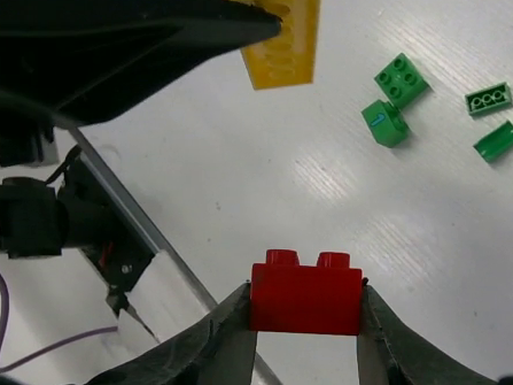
**Question:** The length of the red lego located at [296, 298] is what in millimetres?
**Answer:** 32 millimetres

**Question:** How wide is the red lego located at [296, 298] from the gripper's point of view?
A. 62 millimetres
B. 35 millimetres
C. 111 millimetres
D. 19 millimetres
**Answer:** D

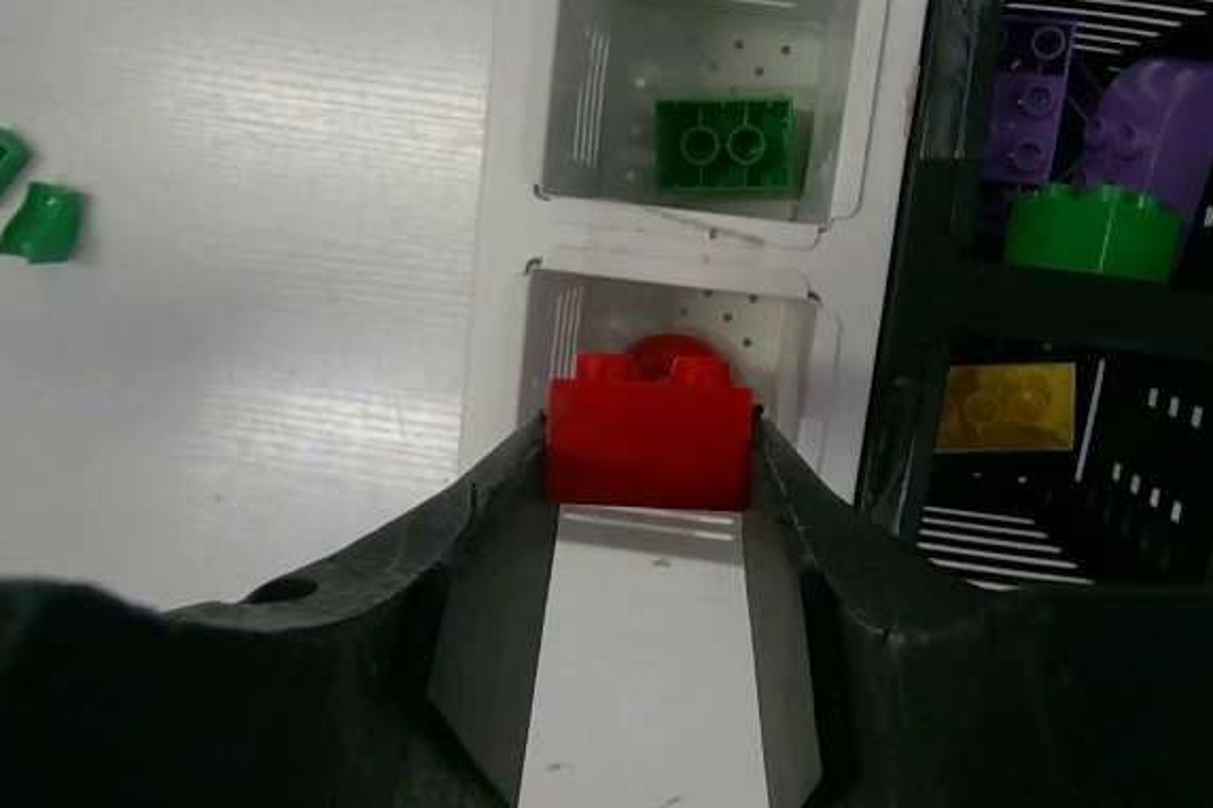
**Question:** The length of the tiny green lego located at [719, 147] is what?
A. 47 millimetres
B. 28 millimetres
**Answer:** A

**Question:** How wide is the tiny green lego located at [719, 147] from the gripper's point of view?
A. 21 millimetres
B. 32 millimetres
C. 9 millimetres
D. 14 millimetres
**Answer:** B

